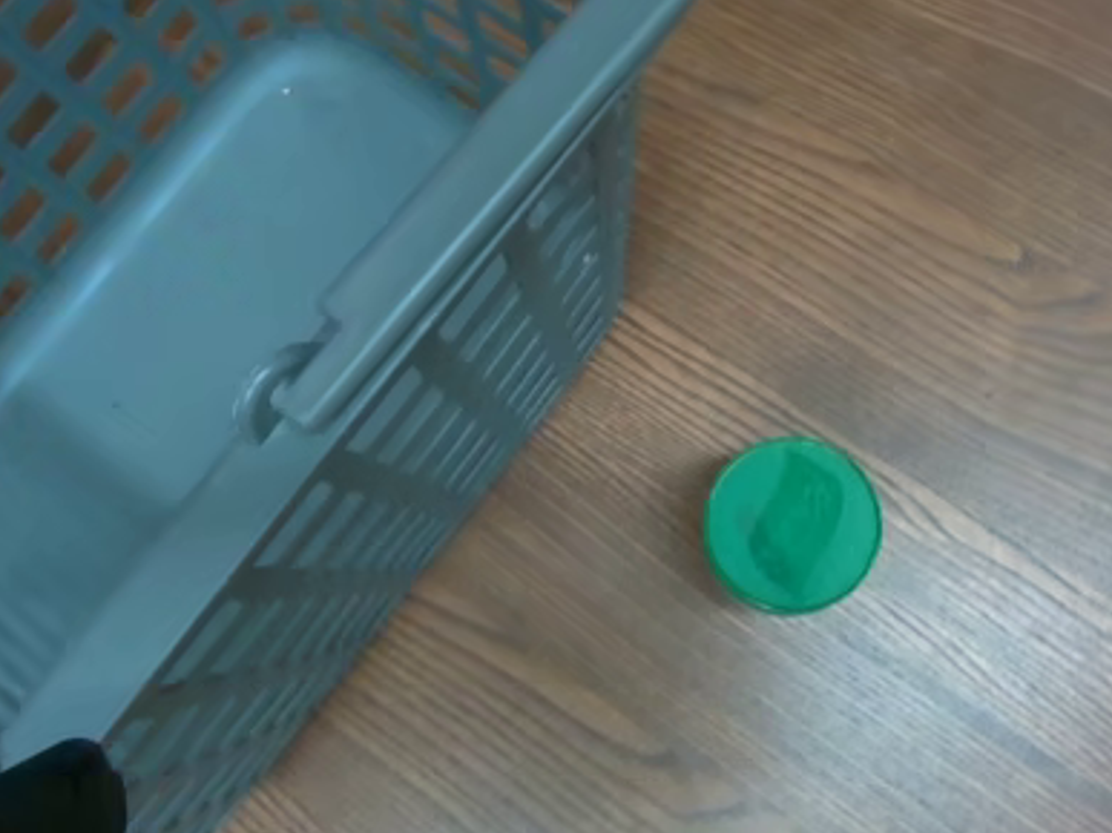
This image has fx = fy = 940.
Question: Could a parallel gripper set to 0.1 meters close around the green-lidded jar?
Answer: yes

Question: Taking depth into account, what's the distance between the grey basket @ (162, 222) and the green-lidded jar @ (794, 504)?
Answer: 0.327 meters

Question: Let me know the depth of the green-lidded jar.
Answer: 0.348 meters

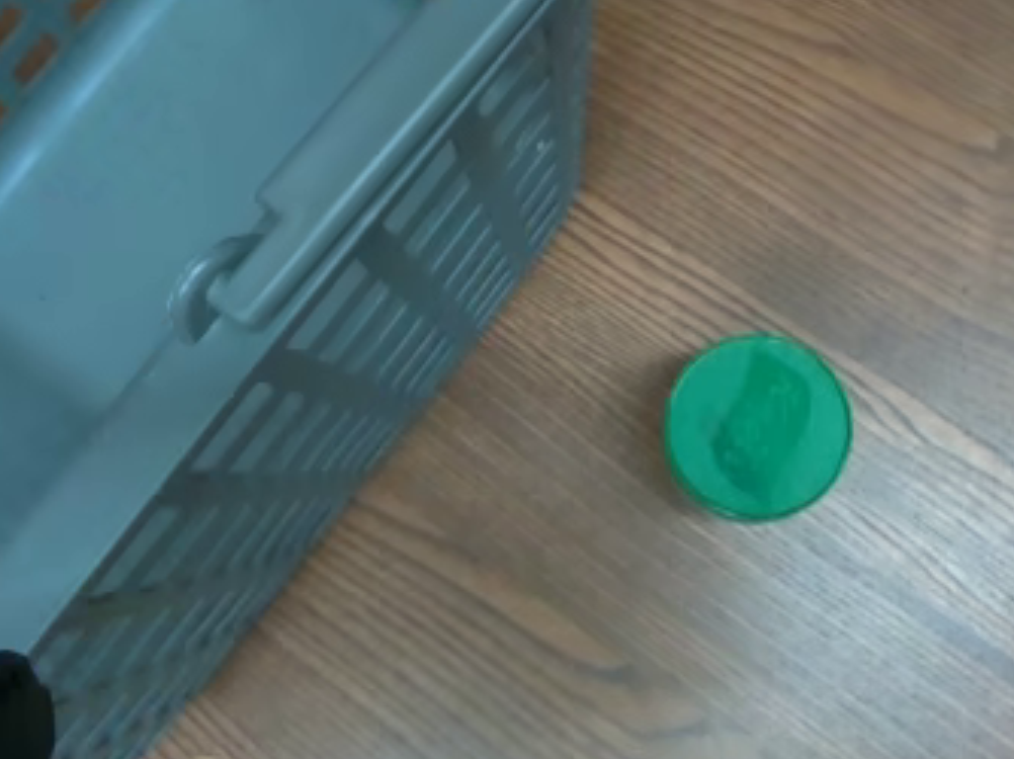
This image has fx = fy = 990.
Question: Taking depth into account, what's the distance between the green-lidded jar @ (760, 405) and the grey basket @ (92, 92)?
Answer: 0.331 meters

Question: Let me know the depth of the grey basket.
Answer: 0.445 meters

